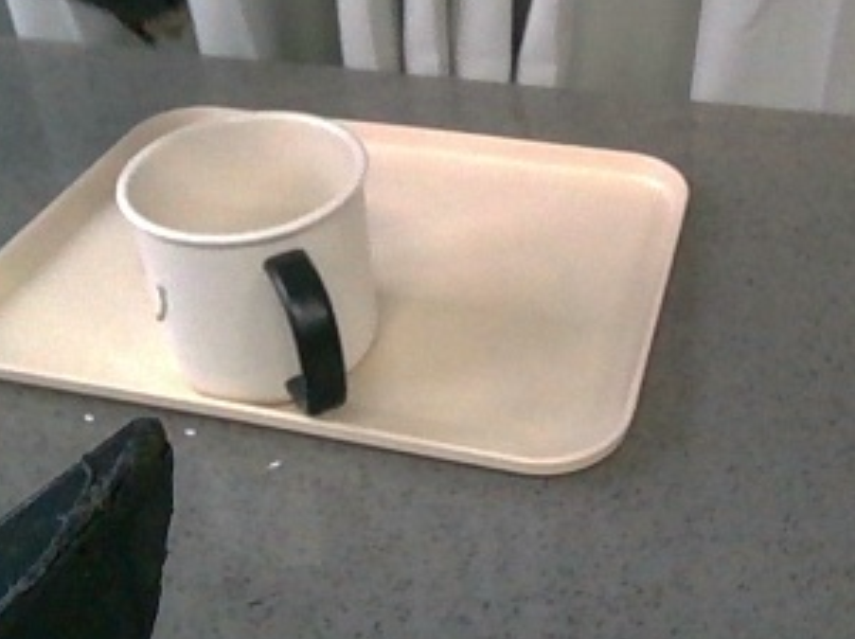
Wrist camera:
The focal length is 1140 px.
Which of the handle or the mug survives longer if the picture is cropped upward from its bottom? Answer: the mug
To drag the mug away from the centre of the photo, which way should it be pulled, right or left? Answer: left
